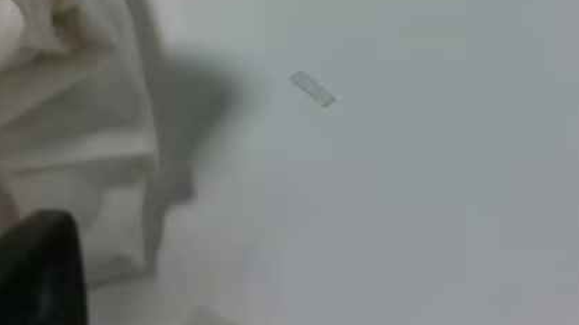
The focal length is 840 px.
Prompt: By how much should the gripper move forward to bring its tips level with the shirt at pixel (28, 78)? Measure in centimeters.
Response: About 18.3 cm, forward only.

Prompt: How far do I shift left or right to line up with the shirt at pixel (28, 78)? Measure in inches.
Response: 5.1 in left, more or less.

